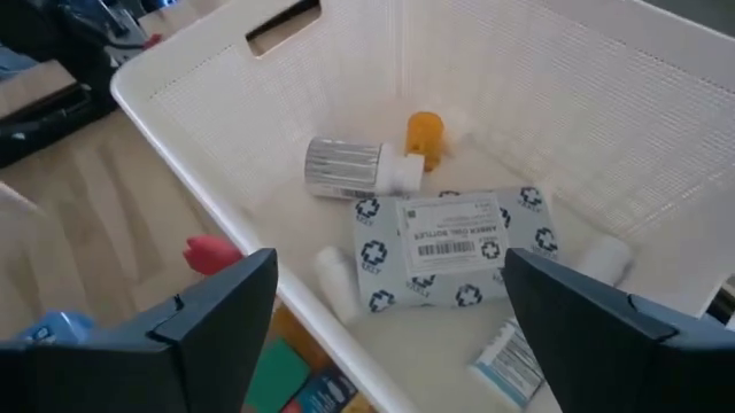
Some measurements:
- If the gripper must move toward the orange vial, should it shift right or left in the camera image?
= right
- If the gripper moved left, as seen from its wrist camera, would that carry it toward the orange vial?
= no
